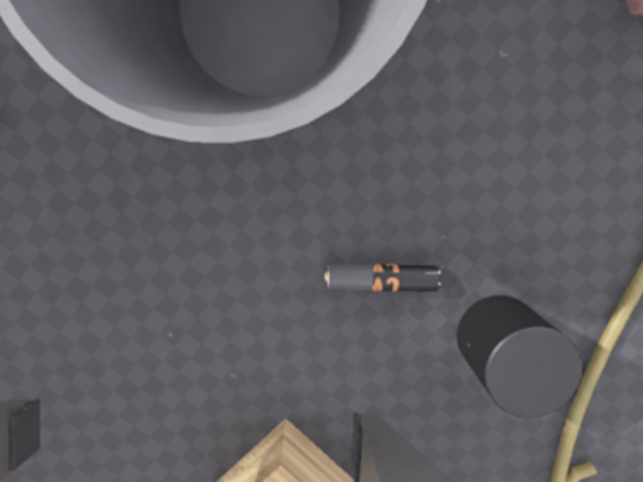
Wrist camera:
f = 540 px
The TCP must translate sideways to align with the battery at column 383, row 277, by 6.2 centimeters to the right.
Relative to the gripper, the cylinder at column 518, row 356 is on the right.
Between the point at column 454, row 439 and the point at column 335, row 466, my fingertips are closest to the point at column 335, row 466.
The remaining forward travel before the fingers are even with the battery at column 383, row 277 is 5.5 centimeters.
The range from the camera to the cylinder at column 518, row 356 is 18.8 centimeters.
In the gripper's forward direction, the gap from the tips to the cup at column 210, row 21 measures 4.9 centimeters.
